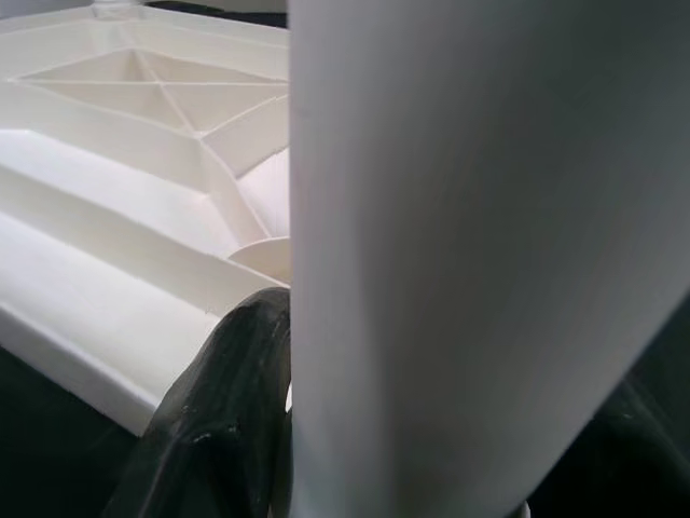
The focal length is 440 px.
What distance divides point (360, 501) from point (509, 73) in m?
0.065

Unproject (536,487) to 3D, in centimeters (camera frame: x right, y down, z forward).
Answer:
(2.8, 3.4, 6.3)

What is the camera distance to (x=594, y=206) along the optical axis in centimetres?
6.9

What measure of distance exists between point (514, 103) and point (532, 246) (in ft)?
0.074

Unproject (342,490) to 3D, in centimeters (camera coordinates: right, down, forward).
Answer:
(0.0, 3.5, 6.5)

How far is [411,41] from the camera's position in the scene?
0.212ft

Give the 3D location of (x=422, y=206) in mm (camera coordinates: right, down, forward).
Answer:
(13, -8, 71)

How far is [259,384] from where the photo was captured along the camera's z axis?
6.3 cm

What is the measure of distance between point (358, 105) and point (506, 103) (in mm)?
22

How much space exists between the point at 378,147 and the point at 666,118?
4.3 cm

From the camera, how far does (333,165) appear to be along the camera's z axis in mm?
76

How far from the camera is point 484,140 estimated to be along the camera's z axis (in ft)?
0.213

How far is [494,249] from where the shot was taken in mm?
71

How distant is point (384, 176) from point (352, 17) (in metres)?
0.025

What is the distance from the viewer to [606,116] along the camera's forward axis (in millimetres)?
64

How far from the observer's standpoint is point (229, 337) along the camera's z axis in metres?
0.069

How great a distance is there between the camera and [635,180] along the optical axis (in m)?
0.069
